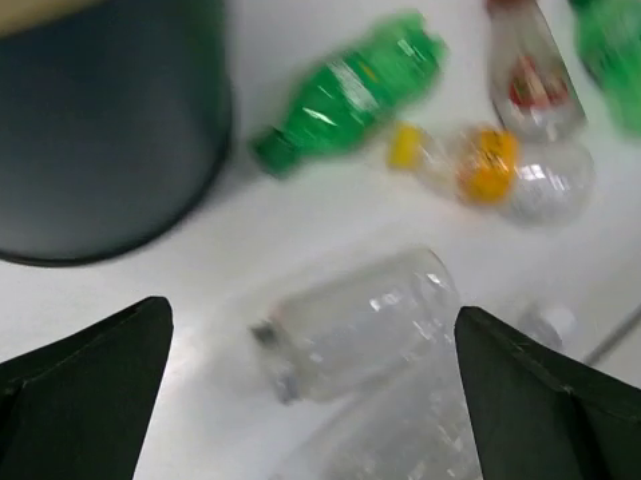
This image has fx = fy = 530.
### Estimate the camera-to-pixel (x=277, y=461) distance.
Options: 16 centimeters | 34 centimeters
34 centimeters

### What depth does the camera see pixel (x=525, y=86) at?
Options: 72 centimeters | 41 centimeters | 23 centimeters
41 centimeters

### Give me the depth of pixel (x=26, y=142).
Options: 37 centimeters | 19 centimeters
19 centimeters

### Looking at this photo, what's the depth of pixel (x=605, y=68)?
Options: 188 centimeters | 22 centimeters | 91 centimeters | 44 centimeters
44 centimeters

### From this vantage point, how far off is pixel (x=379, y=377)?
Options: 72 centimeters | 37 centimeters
37 centimeters

